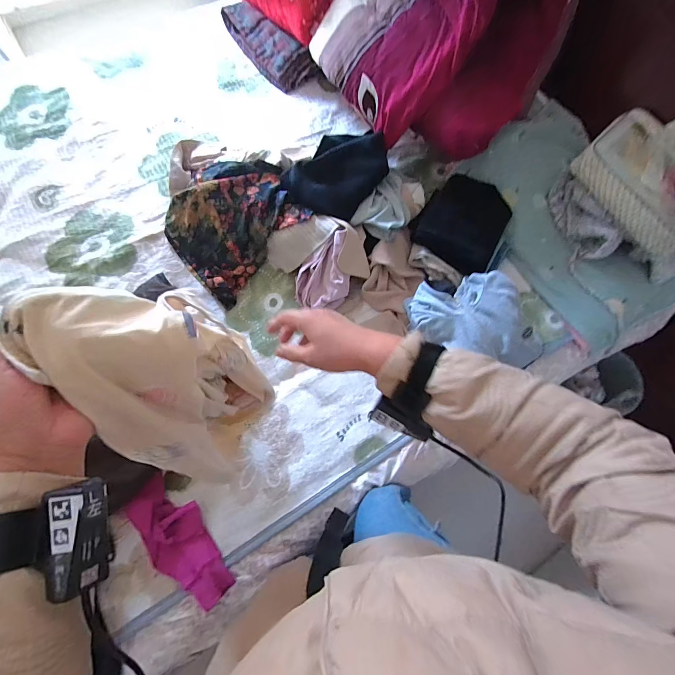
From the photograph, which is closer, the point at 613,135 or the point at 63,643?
the point at 63,643

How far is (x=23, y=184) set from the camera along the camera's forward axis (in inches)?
38.92

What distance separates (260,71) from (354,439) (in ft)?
4.26

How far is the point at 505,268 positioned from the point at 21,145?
1.51 m

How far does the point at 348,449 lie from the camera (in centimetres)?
84.3

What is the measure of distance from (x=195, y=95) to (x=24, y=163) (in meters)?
0.57

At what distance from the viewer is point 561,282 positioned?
96.0cm

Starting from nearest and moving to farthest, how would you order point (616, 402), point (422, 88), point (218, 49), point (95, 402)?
point (95, 402), point (422, 88), point (616, 402), point (218, 49)

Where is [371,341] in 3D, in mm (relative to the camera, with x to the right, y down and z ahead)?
(36, 4, 359)

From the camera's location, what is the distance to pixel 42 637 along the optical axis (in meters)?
0.21

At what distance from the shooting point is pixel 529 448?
11.17 inches

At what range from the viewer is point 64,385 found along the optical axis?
0.844 ft

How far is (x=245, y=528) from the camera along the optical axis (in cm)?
78.1

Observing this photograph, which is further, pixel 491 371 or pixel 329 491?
pixel 329 491

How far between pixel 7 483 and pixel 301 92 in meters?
1.38

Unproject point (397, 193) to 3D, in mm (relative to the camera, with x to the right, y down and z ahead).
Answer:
(169, -407, 956)

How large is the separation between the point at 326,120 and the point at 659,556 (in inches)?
52.11

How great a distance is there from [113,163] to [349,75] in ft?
2.50

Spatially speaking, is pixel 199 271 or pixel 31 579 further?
pixel 199 271

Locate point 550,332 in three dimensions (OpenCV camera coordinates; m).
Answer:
(0.619, -0.015, 0.981)

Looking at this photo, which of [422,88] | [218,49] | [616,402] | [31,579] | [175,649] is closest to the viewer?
[31,579]

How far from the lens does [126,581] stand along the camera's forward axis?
73.7 centimetres

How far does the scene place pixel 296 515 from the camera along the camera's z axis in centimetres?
78.5
